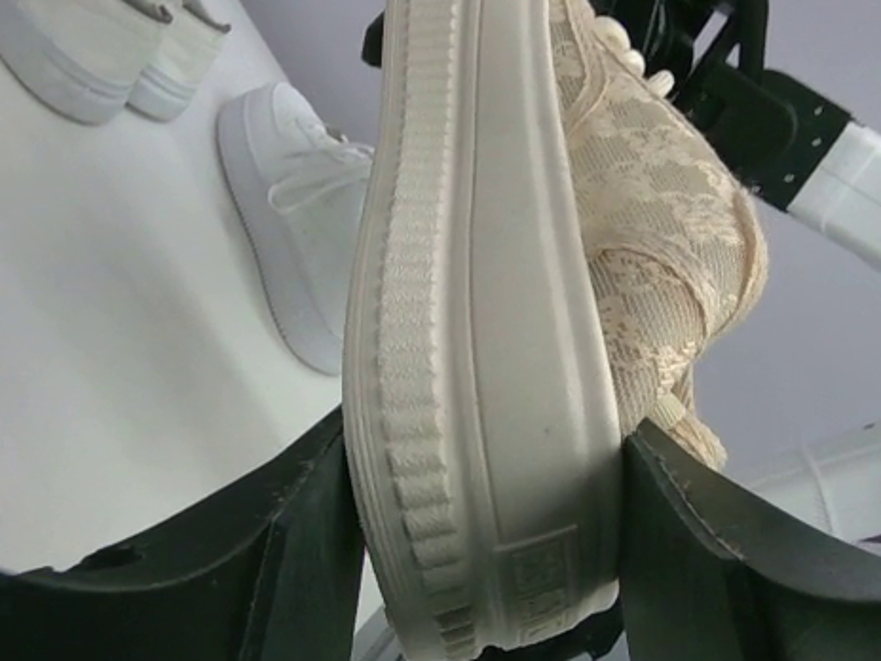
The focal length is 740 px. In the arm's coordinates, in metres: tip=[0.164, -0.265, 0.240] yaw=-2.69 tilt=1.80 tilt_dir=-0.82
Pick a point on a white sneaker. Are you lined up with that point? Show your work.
White sneaker: pixel (295, 177)
Going straight down, the gripper lands at: (489, 421)
Gap right in the image ~ -0.034 m
Gap up in the image ~ 0.409 m
Image right, in the arm's axes = (cos(yaw), sin(yaw)) = (cos(-2.69), sin(-2.69)) = (-0.900, -0.436)
Image up, in the arm's axes = (-sin(yaw), cos(yaw)) = (0.436, -0.900)
Move = gap right * image right + gap up * image up = -0.034 * (-0.900, -0.436) + 0.409 * (0.436, -0.900) = (0.209, -0.353) m
New position = tip + move = (0.164, -0.265) + (0.209, -0.353) = (0.373, -0.618) m
Distance to move = sqrt(0.209**2 + (-0.353)**2) = 0.410 m
Lined up (within 0.02 m)? 0.410 >= 0.02, so no
